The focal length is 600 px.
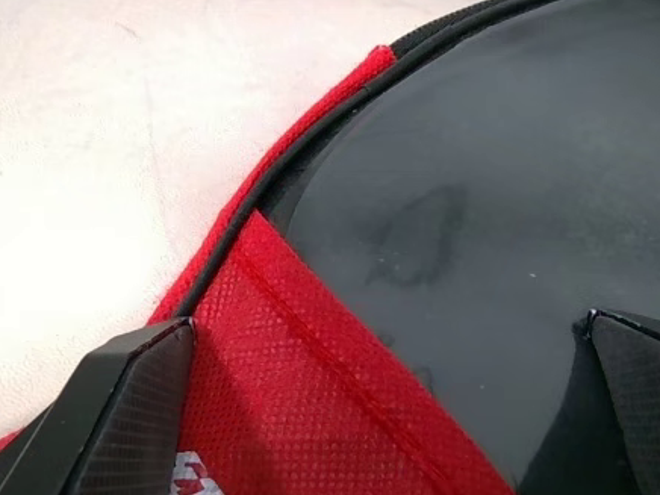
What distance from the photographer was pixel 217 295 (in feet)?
0.347

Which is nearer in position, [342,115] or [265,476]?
[265,476]

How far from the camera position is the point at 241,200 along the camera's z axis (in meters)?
0.113

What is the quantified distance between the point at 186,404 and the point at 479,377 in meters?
0.049

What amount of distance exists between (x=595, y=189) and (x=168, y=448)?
0.306 feet

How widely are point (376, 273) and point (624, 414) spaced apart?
1.83 inches

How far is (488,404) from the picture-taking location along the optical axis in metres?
0.097

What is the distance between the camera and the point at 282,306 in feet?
0.334

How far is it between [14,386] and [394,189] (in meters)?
0.083

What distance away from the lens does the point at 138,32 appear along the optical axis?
17.3 centimetres

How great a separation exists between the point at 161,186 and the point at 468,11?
8.2cm

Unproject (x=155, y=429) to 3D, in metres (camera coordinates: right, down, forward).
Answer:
(-0.024, 0.025, 0.080)

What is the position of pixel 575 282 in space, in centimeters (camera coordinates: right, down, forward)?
(4.5, 0.6, 10.8)

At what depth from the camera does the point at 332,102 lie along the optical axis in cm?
12.4

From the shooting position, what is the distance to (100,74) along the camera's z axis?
162mm

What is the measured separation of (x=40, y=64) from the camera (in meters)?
0.164

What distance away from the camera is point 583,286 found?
108mm

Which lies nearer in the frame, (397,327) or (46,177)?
(397,327)

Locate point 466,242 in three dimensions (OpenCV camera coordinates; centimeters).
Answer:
(2.6, -0.1, 11.1)

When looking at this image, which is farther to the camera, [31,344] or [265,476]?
[31,344]
